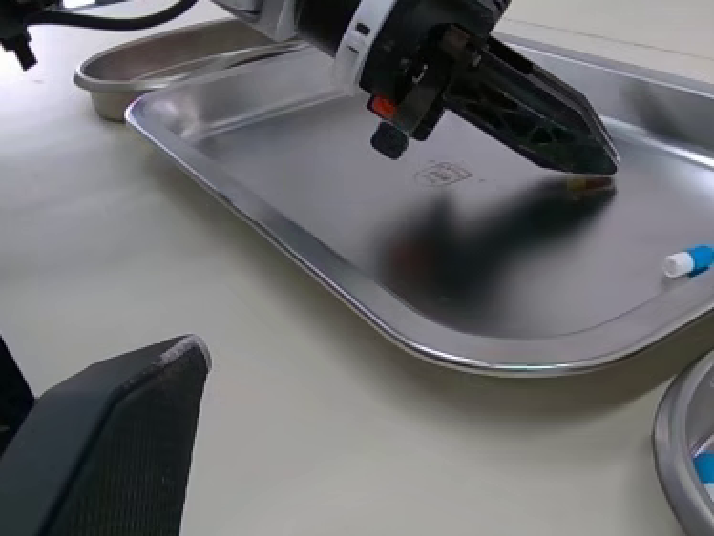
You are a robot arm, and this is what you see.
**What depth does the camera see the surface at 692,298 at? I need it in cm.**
I'd say 18.9 centimetres.

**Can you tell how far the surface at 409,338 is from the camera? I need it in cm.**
The depth is 19.0 centimetres.

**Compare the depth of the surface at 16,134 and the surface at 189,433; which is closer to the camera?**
the surface at 189,433

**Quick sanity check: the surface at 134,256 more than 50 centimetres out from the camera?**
no

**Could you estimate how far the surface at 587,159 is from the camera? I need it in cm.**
I'd say 29.2 centimetres.

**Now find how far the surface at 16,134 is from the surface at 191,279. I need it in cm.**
Looks like 22.9 centimetres.

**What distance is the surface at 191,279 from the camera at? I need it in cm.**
I'd estimate 27.9 centimetres.

